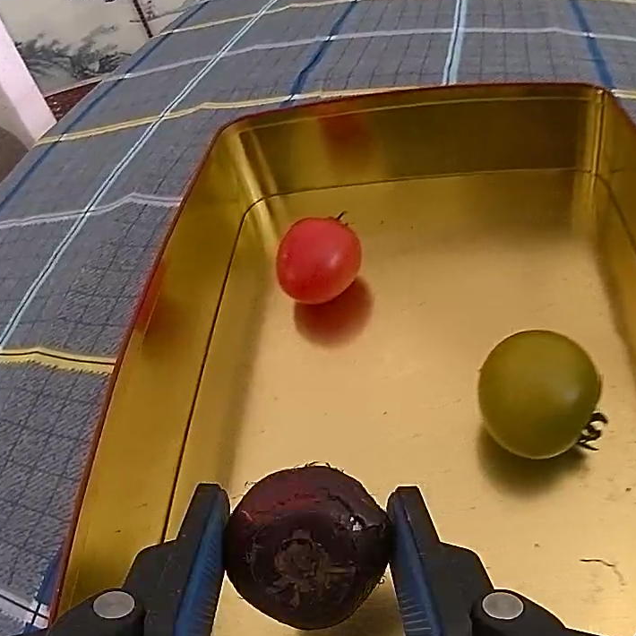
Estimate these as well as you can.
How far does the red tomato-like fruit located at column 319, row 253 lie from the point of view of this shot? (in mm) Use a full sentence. The distance between the lens and the red tomato-like fruit located at column 319, row 253 is 199 mm.
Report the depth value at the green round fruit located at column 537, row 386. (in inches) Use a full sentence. Looking through the camera, the green round fruit located at column 537, row 386 is about 5.5 in away.
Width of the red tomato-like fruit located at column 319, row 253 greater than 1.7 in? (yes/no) no
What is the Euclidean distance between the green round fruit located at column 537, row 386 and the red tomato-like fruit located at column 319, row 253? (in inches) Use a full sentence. The distance of the green round fruit located at column 537, row 386 from the red tomato-like fruit located at column 319, row 253 is about 3.7 in.
